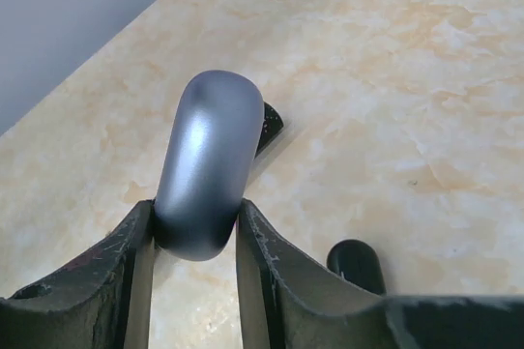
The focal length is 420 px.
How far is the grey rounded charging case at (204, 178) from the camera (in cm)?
12.4
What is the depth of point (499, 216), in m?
0.31
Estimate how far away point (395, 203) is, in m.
0.35
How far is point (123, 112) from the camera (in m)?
0.59
